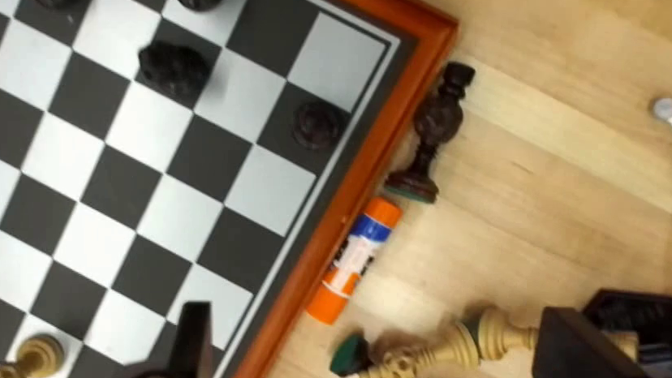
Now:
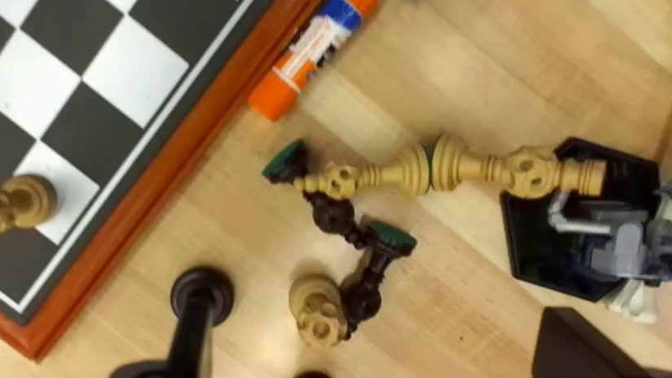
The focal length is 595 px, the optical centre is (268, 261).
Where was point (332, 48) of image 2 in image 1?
[371, 258]
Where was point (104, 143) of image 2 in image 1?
hidden
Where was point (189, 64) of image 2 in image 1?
[253, 293]
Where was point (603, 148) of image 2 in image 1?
[635, 295]
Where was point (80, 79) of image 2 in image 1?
[165, 319]
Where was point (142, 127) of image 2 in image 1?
[223, 348]
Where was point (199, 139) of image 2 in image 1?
[271, 349]
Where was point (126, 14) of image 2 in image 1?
[194, 262]
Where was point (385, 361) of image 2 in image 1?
out of view
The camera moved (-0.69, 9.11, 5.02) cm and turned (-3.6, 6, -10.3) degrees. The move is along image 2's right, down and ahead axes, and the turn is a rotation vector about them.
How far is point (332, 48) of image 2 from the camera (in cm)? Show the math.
In image 1: (371, 258)
Lens distortion: small
Corrected for the turn = (371, 258) rotated by (3.6, -6, 10.3) degrees = (310, 234)
Parallax in y = 234 - 48 = 186 px
Pixels from centre = 234 - 261 = -27 px
Depth = (focal length * move down - pixels from centre * move ahead) / parallax = (595 * 9.11 - (-27) * 5.02) / 186 = (5420.45 - (-135.54)) / 186 = 5555.99 / 186 = 29.9 cm
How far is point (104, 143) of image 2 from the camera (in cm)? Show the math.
In image 1: hidden, so can't triangulate
Estimated depth ~ 31.2 cm
